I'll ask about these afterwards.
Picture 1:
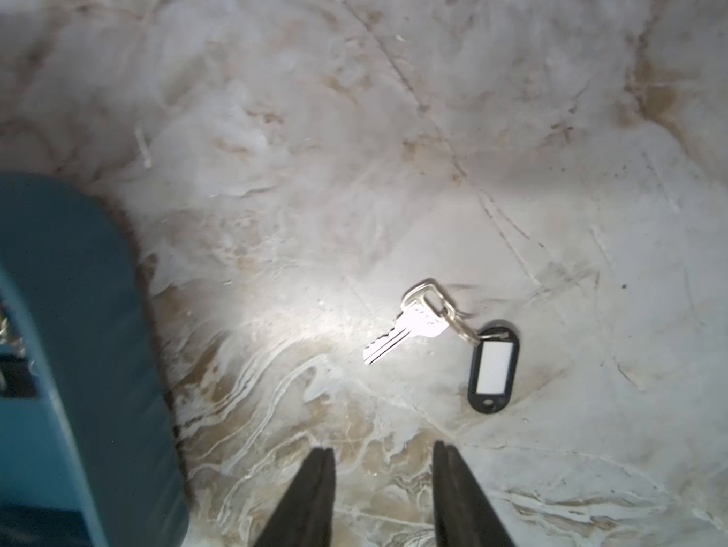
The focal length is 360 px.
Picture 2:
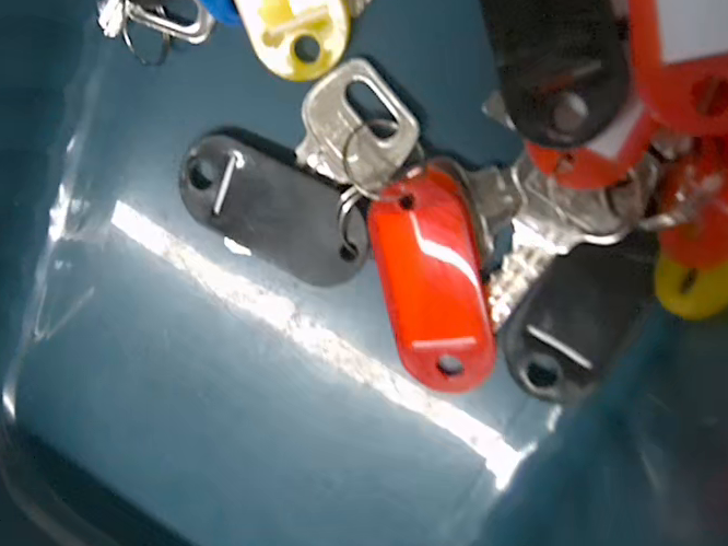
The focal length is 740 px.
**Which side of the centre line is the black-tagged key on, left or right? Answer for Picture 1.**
Right

